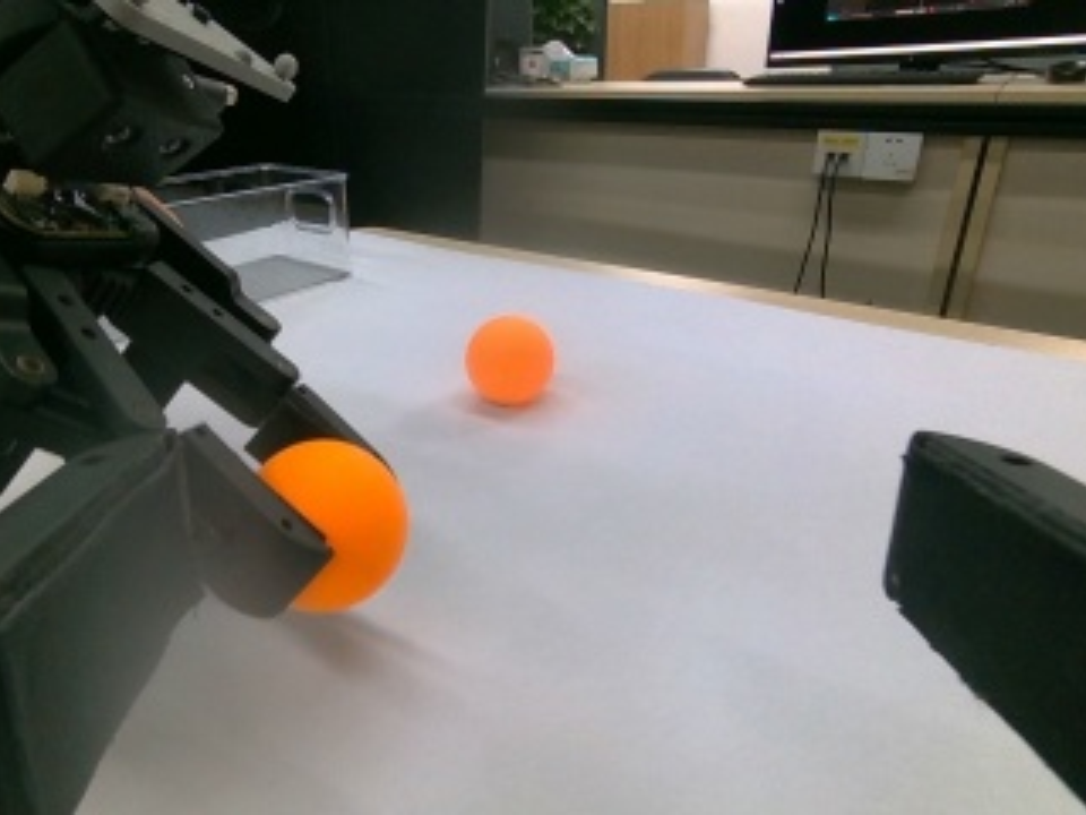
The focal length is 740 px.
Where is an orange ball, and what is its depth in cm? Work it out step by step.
Location: (324, 473)
Edge pixels: (321, 438), (360, 599)
Size in pixels = sqrt((360 - 321)**2 + (599 - 438)**2) = 166 px
Actual size ~ 3.8 cm
Depth = focal length * actual size / size in pixels = 740 * 3.8 / 166 = 16.9 cm
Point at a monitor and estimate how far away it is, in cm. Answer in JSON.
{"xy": [829, 32], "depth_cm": 161.5}
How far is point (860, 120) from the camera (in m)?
1.309
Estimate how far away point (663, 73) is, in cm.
183.0
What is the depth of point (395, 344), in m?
0.408
